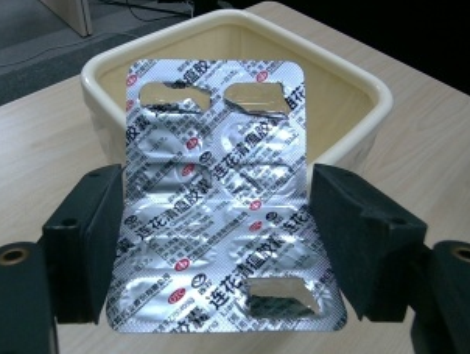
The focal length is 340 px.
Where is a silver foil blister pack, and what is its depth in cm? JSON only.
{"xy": [221, 269], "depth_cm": 8.9}
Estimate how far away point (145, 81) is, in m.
0.108
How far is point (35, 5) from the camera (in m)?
1.897
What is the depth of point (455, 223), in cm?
33.4
